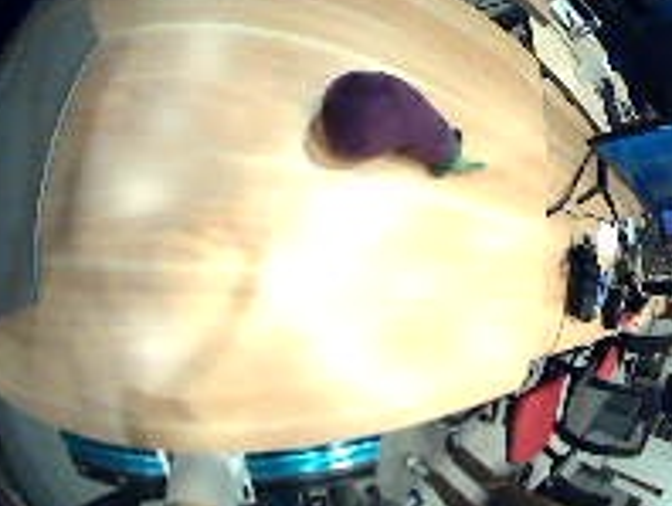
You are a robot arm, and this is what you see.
- What's the distance to the wooden table at (x=263, y=283) from the camera position?
a: 25.9 cm
b: 44.3 cm
- a
- What's the camera's distance to point (x=334, y=276)?
a: 55.4 cm
b: 27.7 cm
- b
- Camera distance of point (x=551, y=73)?
a: 21.1 cm
b: 45.9 cm
- b
